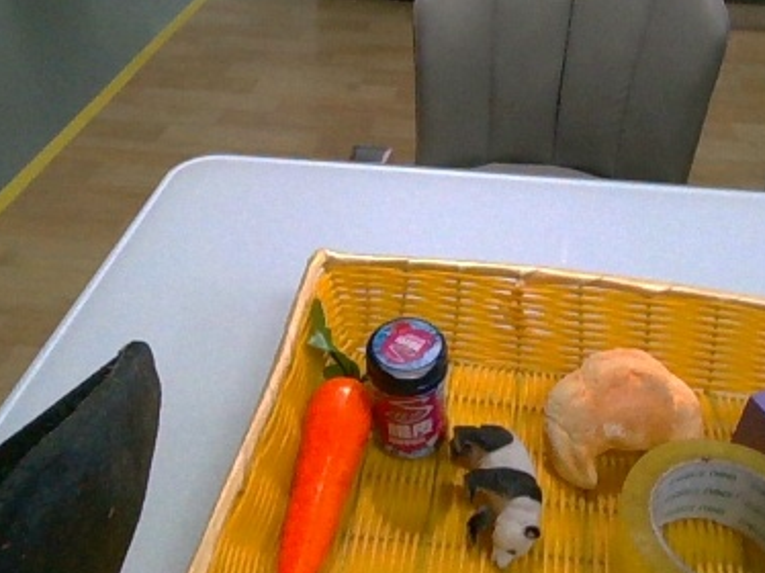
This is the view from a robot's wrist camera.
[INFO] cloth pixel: not in frame
[INFO] end-effector offset to the tape at pixel (733, 555) (mm; use signs: + is left and down and forward): -173, +320, +212
